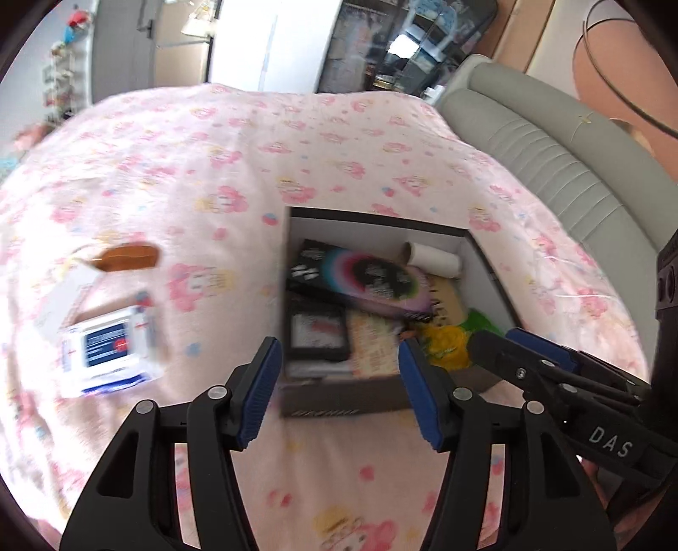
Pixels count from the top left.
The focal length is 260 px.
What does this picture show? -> A black gripper with blue pads is held over a bed with a pink patterned sheet, where an open box full of assorted items sits beside a few loose objects.
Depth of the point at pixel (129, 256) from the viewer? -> 31.0 centimetres, roughly.
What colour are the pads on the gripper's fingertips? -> The pads are blue.
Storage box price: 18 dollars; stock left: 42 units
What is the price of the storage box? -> The storage box costs 18 dollars.
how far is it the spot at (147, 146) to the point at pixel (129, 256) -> I'd say 42.9 centimetres.
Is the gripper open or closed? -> It is open.
